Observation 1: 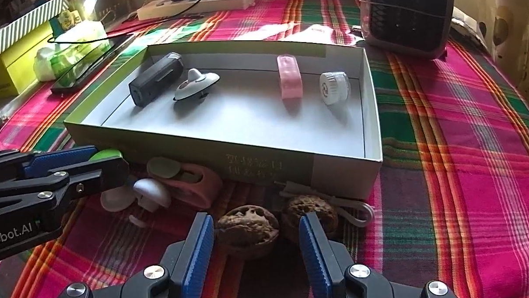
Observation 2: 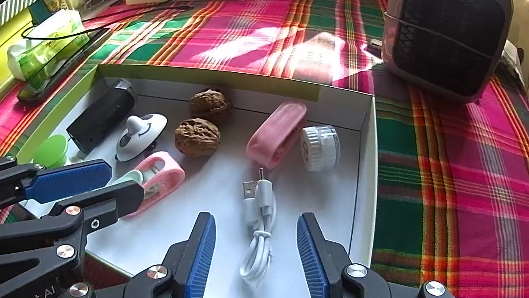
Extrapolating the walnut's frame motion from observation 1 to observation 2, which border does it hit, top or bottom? Top.
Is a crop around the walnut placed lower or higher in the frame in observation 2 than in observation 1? Higher.
